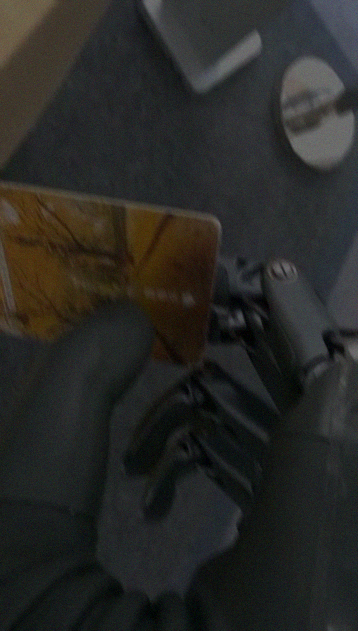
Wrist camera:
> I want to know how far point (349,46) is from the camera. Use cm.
148.3 centimetres
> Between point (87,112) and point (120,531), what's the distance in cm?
105.9 centimetres
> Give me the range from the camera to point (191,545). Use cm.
120.1 centimetres
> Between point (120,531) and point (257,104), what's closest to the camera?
Point (120,531)
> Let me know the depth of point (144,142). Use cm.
110.7 centimetres
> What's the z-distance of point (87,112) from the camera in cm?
102.5 centimetres
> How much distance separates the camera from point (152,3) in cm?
107.0 centimetres
